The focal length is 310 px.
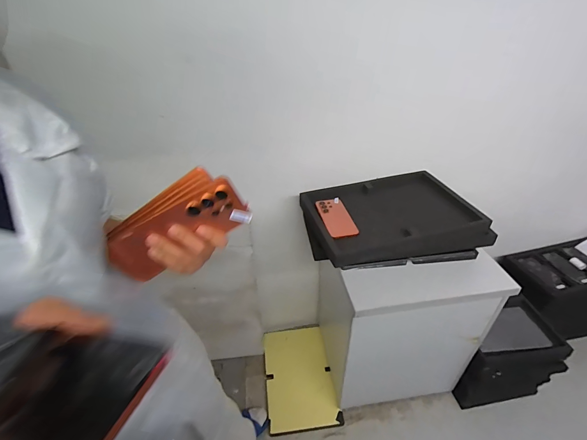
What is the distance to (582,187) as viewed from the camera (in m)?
1.481

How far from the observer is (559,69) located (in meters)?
1.603

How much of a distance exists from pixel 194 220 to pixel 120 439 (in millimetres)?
340

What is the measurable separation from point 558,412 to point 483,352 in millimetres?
615

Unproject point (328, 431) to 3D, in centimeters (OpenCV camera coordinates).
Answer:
(12.5, 74.8, 108.8)

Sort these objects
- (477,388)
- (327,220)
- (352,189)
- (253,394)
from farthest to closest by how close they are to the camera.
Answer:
(253,394) > (477,388) > (352,189) > (327,220)

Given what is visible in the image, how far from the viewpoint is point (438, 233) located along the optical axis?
767 millimetres

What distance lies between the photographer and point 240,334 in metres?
1.257

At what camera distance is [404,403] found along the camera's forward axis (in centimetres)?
117.0

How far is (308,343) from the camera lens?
4.401 ft

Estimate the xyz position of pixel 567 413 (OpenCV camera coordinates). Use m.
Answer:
(1.092, 0.774, 1.229)

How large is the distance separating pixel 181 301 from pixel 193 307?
52 millimetres

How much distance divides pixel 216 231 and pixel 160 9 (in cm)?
38.6

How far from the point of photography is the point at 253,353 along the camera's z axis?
130.5 cm

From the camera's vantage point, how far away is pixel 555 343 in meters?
1.021

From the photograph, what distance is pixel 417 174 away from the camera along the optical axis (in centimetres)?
98.5

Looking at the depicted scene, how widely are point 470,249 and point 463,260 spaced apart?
0.158 ft

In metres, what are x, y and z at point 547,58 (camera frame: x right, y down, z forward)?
(1.305, -0.828, 1.584)

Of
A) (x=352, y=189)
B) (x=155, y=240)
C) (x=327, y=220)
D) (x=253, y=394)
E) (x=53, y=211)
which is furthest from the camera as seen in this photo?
(x=253, y=394)

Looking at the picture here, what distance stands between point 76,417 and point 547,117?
217.6cm

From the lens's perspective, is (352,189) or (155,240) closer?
(155,240)

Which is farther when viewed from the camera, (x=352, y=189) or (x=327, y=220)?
(x=352, y=189)

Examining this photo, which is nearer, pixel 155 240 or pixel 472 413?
pixel 155 240
